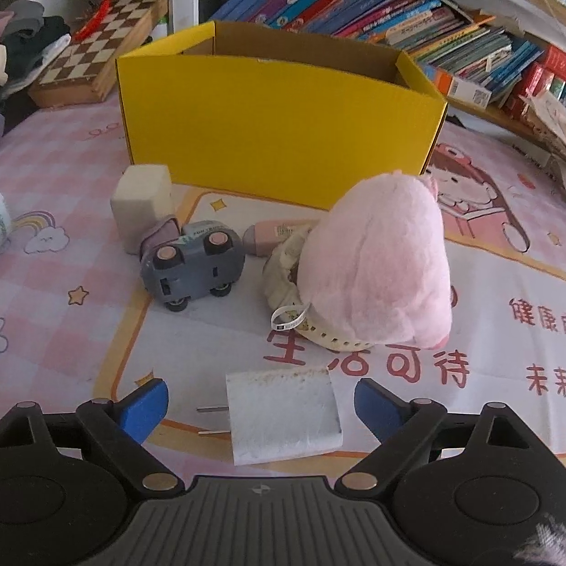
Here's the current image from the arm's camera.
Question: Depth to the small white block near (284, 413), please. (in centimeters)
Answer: 14.6

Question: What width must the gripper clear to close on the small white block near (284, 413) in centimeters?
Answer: 4.9

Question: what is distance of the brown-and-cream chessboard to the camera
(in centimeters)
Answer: 36.4

